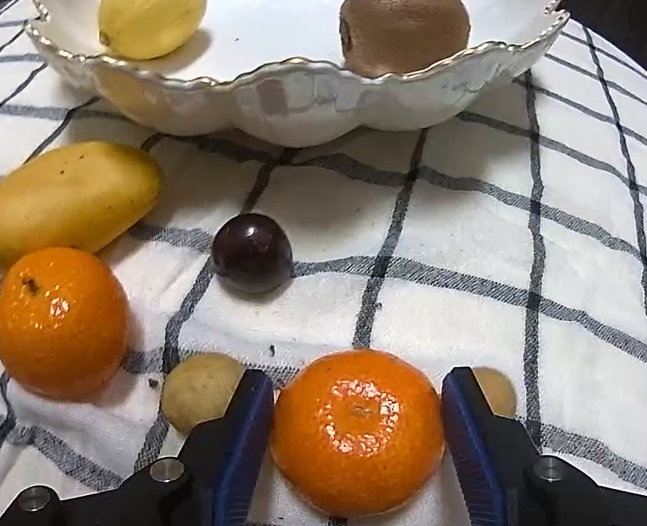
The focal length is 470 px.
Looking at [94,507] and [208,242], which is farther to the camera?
[208,242]

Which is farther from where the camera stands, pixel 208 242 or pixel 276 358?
pixel 208 242

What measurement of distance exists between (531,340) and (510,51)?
0.346 feet

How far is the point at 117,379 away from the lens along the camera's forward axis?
0.14 m

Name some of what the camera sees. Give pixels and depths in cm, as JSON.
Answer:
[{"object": "white scalloped bowl", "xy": [272, 101], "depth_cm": 13.9}, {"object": "lemon", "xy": [152, 7], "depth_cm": 19.3}, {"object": "kiwi", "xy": [402, 25], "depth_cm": 18.4}, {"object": "orange tangerine", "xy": [356, 433], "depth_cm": 10.5}, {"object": "mango", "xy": [66, 203], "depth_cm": 14.3}]

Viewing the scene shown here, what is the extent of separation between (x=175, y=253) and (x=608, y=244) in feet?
0.61

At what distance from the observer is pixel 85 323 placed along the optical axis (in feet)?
0.39

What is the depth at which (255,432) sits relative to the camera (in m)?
0.10

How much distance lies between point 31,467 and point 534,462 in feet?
0.47

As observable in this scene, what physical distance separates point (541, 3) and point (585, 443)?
20.9 cm

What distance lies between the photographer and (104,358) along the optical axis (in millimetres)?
125

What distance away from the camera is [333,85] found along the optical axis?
134 mm

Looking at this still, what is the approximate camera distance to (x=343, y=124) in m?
0.16

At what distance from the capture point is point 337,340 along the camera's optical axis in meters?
0.16

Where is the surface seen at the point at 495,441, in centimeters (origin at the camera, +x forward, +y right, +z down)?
(8.3, 3.4, 3.6)

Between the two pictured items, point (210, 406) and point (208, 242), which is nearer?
point (210, 406)

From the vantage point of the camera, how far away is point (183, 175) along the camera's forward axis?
0.19m

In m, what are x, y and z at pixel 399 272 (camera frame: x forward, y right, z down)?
(0.171, 0.028, 0.004)
